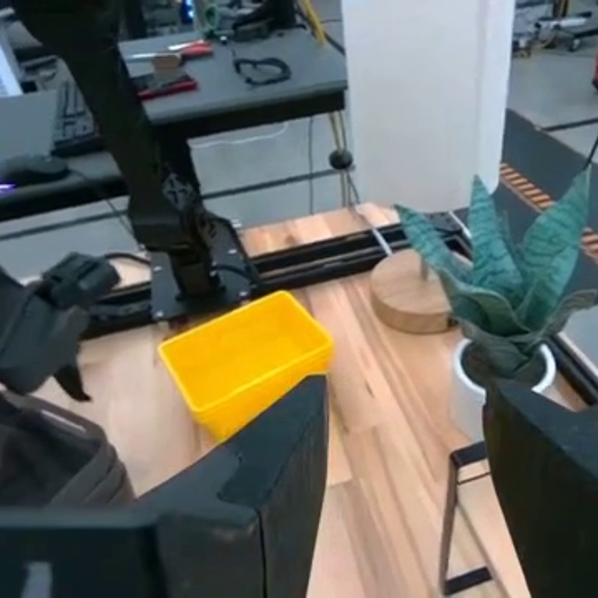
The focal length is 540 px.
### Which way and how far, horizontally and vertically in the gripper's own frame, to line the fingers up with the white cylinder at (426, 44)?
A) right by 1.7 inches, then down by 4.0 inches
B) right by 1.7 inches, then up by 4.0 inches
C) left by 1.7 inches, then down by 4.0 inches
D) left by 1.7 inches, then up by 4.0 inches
B

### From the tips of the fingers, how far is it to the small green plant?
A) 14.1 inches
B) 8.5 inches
A

